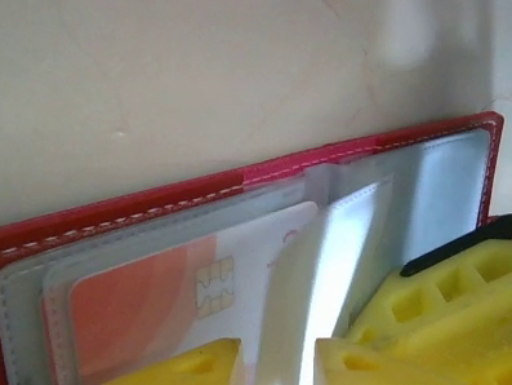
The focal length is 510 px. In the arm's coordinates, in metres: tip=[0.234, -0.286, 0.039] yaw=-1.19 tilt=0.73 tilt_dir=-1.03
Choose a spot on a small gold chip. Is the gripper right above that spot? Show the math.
Small gold chip: at (214, 288)
Where the gripper would land: (225, 323)
Error right in the picture ≈ -0.002 m
Error up in the picture ≈ 0.008 m
Picture right, in the arm's axes = (cos(yaw), sin(yaw)) = (cos(-1.19), sin(-1.19)) = (0.372, -0.928)
Picture up, in the arm's axes = (-sin(yaw), cos(yaw)) = (0.928, 0.372)
Move = error right * picture right + error up * picture up = -0.002 * (0.372, -0.928) + 0.008 * (0.928, 0.372) = (0.007, 0.005) m
New position = tip + move = (0.234, -0.286) + (0.007, 0.005) = (0.241, -0.281) m
Distance to move = sqrt(0.007^2 + 0.005^2) = 0.009 m
Lined up (within 0.02 m)? 0.009 < 0.02, so yes
